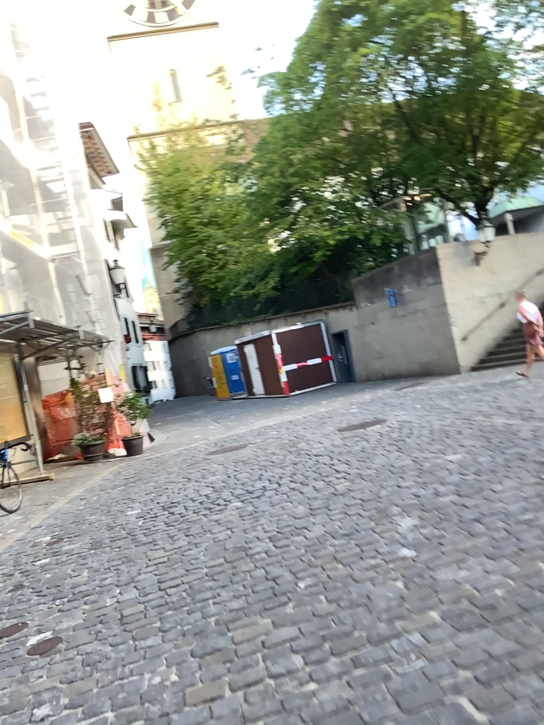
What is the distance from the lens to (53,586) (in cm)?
427

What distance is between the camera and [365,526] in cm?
413

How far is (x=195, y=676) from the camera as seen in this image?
2.63 meters

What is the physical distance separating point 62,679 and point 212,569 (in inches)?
48.3

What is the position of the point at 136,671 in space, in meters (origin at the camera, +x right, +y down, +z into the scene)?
(-0.63, 1.47, 2.80)

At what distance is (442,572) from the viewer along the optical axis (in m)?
3.12

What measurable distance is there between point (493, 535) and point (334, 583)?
0.98 m

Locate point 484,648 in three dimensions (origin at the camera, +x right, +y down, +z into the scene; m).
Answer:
(0.83, 1.15, 2.34)

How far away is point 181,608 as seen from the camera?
340cm

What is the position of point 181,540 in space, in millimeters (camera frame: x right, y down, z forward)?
(-697, 1454, 4688)

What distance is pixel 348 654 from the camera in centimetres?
251

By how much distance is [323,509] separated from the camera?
4.74m

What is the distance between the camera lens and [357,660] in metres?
2.45

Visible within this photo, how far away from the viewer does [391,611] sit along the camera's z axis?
9.19ft
